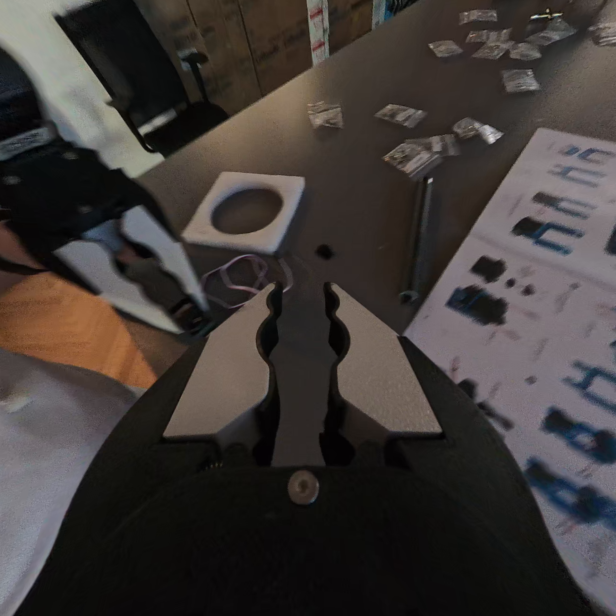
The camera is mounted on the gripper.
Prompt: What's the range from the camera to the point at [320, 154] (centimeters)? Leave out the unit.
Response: 36.0

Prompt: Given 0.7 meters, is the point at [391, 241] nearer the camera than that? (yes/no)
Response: yes

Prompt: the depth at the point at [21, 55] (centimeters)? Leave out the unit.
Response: 139.6

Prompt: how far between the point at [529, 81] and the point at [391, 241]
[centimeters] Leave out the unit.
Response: 35.2

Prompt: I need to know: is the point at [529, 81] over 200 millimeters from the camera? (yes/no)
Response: yes

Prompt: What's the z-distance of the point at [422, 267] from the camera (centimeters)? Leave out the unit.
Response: 25.5

